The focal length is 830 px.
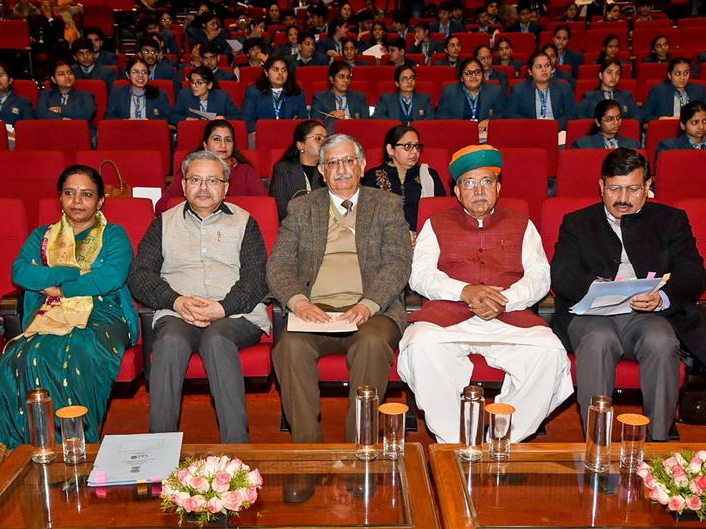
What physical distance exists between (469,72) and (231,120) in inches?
73.4

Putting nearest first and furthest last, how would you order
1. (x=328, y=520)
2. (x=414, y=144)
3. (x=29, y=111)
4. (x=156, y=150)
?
(x=328, y=520), (x=414, y=144), (x=156, y=150), (x=29, y=111)

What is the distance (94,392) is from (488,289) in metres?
1.42

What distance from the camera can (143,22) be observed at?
397 inches

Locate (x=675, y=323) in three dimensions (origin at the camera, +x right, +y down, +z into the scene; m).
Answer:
(1.14, 0.21, 2.92)

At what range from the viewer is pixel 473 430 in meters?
2.15

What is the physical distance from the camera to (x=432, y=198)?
333 cm

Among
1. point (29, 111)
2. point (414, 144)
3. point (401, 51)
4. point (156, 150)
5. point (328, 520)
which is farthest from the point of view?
point (401, 51)

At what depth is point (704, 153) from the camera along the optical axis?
164 inches

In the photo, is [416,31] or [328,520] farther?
[416,31]

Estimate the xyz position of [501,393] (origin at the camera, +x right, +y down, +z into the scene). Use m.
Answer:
(0.52, 0.46, 2.92)

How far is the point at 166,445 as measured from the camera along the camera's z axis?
7.13 ft

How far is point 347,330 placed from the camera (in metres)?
2.82

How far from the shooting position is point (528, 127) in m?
5.09

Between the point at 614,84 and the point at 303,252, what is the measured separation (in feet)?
13.5

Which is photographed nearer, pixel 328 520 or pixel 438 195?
pixel 328 520

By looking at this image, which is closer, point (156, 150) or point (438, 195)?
point (438, 195)

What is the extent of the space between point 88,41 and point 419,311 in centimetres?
629

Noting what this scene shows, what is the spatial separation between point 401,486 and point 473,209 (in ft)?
4.47

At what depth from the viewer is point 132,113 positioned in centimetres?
648

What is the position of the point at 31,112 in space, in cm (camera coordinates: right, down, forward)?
(-248, -117, 641)

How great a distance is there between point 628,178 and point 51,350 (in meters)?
2.14

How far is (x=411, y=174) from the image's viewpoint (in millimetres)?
3968
